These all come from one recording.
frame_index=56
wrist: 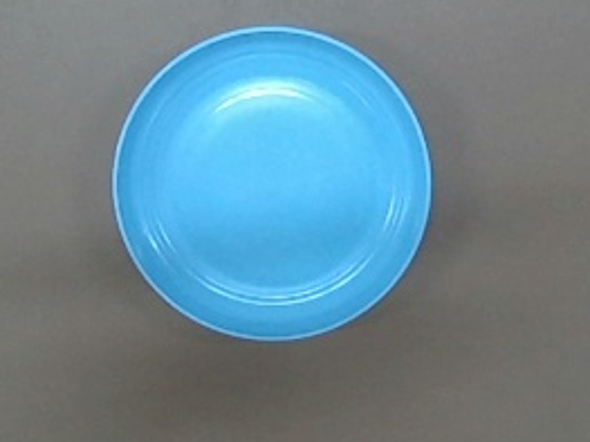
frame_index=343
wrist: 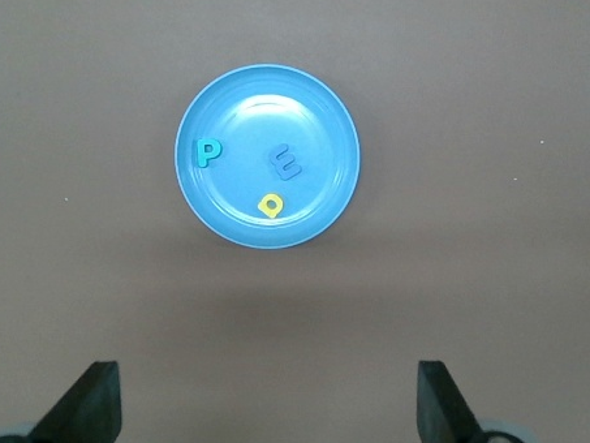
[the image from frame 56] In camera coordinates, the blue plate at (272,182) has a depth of twenty-two inches.
